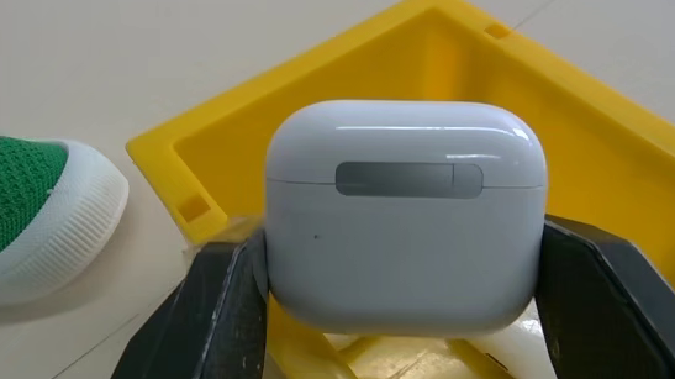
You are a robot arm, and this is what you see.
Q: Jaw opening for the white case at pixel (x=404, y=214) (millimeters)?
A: 49 mm
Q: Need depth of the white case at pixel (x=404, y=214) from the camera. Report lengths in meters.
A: 0.083 m
